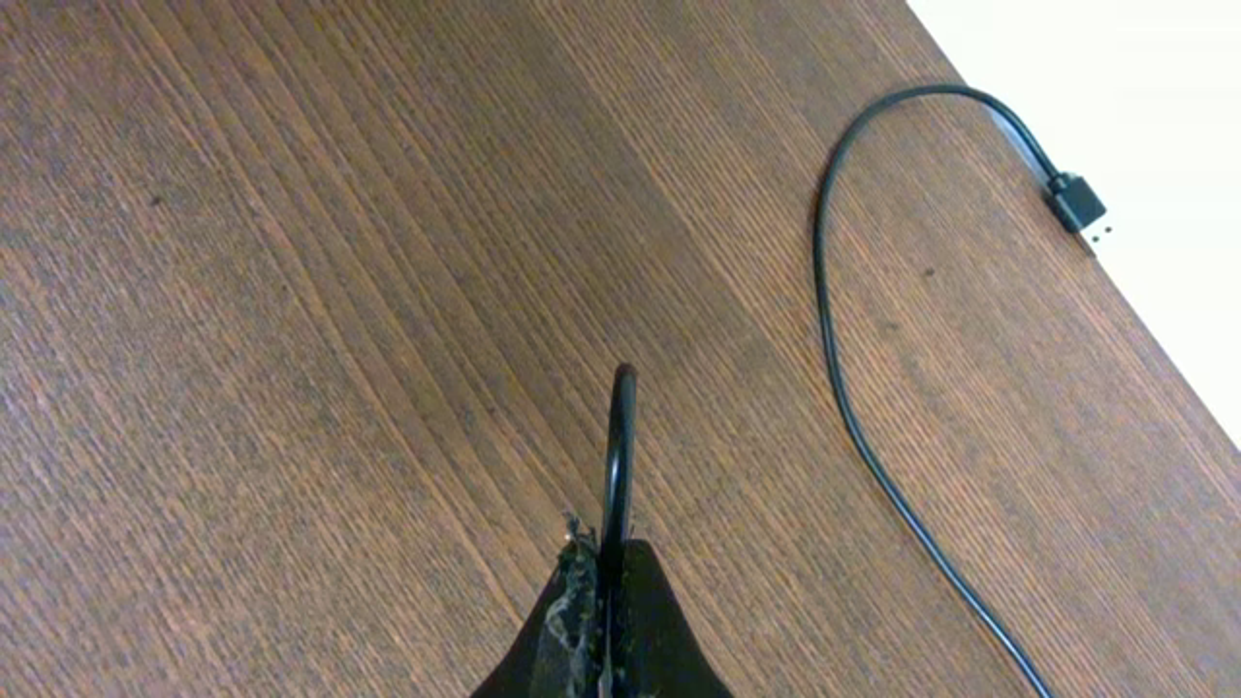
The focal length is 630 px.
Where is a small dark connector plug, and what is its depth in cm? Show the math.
Pixel: (1075, 204)
Opposite edges: (1056, 177), (1089, 223)
Size in the image = sqrt((1089 - 1056)**2 + (223 - 177)**2) = 57 px
True size ~ 2.1 cm
Distance = focal length * true size / size in the image = 630 * 2.1 / 57 = 23.2 cm
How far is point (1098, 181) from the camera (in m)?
0.236
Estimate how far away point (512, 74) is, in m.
0.189
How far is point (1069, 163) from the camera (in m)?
0.240
